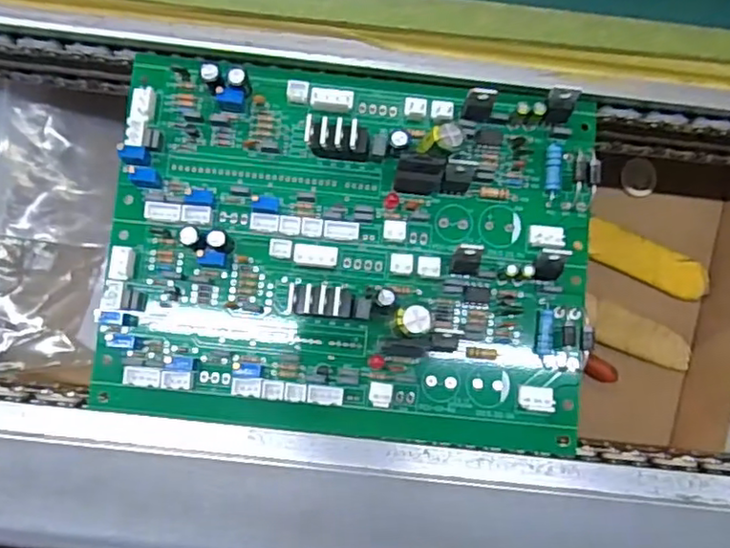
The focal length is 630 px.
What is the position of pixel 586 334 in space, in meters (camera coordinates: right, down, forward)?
(0.077, 0.021, 0.223)

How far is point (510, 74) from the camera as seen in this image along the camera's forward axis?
246 mm

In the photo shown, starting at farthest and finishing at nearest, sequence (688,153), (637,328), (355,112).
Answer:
1. (637,328)
2. (688,153)
3. (355,112)

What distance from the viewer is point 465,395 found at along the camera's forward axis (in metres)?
0.233

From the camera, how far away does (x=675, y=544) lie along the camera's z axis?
8.75 inches

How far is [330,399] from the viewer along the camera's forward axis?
224 millimetres

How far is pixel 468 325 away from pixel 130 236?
130 mm

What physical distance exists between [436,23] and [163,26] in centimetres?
10.2

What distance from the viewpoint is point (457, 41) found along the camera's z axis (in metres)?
0.239

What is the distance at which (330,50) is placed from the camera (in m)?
0.241

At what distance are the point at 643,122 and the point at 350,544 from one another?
19.5 cm

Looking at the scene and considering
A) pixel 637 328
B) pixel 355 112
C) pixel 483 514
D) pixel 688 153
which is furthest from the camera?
pixel 637 328

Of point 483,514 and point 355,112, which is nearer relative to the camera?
point 483,514

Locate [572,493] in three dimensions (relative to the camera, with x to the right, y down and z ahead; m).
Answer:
(0.073, 0.077, 0.222)

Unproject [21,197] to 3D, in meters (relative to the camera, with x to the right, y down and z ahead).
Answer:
(-0.167, -0.037, 0.303)

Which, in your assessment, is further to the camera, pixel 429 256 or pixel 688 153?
pixel 688 153

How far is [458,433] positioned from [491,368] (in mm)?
27

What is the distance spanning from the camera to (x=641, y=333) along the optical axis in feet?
1.105

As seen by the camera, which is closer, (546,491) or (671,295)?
(546,491)

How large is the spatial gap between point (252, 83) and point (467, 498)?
172mm

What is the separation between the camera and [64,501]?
208 mm

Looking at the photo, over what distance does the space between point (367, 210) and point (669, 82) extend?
0.126 metres

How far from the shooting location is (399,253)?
0.773ft
